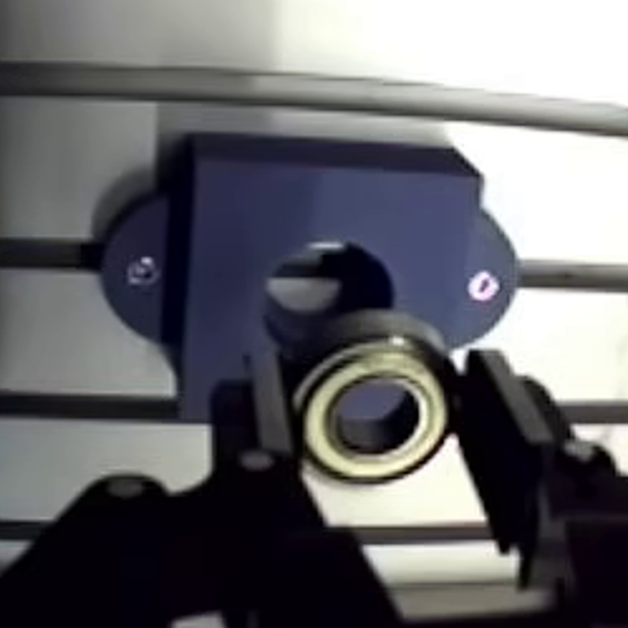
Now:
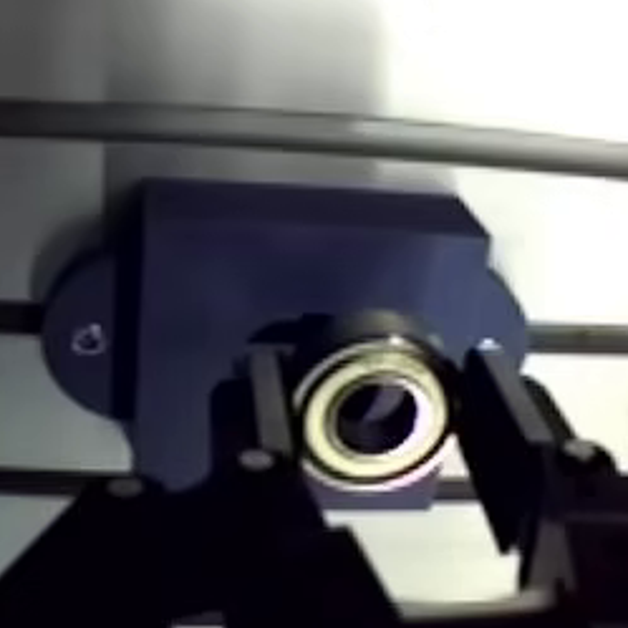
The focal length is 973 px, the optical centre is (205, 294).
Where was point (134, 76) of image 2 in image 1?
[184, 45]
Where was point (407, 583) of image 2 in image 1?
[417, 502]
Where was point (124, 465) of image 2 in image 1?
[169, 389]
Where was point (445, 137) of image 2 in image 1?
[444, 98]
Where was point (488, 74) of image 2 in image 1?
[480, 44]
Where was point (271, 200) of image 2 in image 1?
[301, 149]
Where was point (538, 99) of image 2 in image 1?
[523, 65]
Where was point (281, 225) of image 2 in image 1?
[311, 167]
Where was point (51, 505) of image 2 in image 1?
[103, 428]
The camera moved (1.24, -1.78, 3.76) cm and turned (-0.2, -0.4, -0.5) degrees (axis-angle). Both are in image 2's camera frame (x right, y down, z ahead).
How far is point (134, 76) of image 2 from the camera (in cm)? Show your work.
Same point in image 1: (184, 45)
Lens distortion: too large to triangulate
Depth ≈ 20.7 cm
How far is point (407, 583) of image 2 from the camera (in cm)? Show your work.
Same point in image 1: (417, 502)
Lens distortion: too large to triangulate
Depth ≈ 27.9 cm
